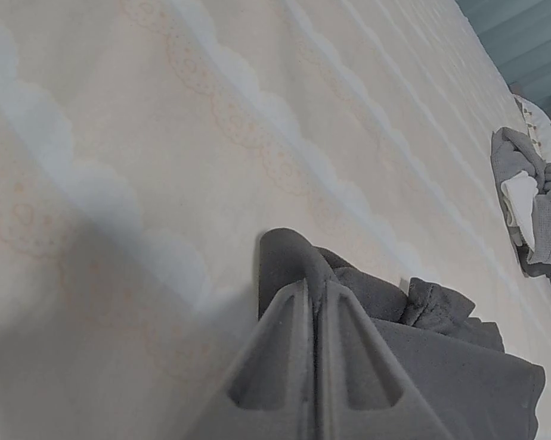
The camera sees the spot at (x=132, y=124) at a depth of 3.7 inches.
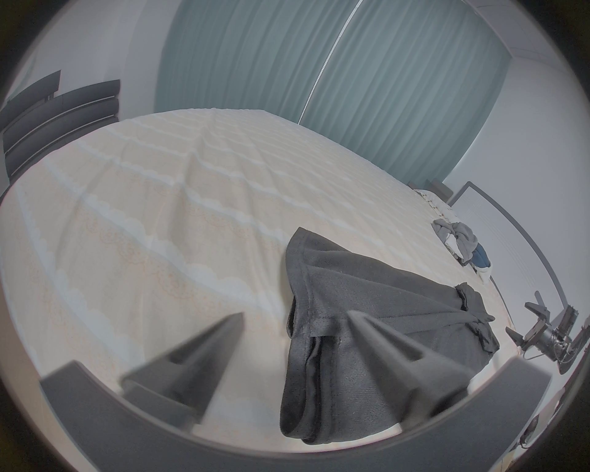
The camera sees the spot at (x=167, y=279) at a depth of 3.7 inches.
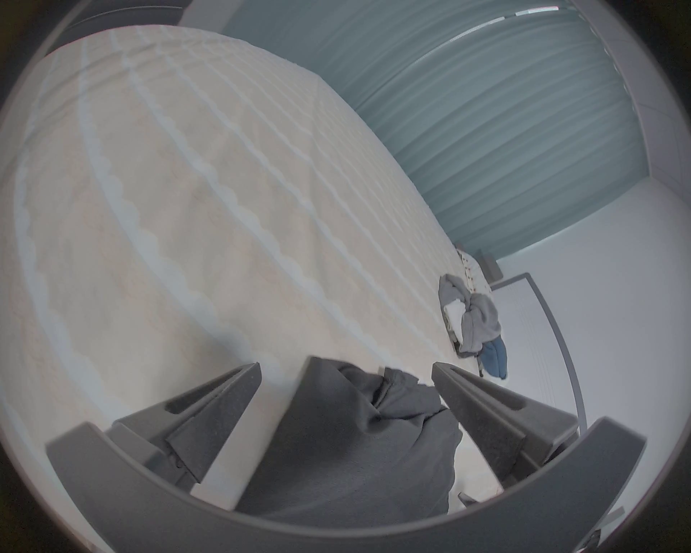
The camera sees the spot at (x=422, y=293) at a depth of 14.2 inches.
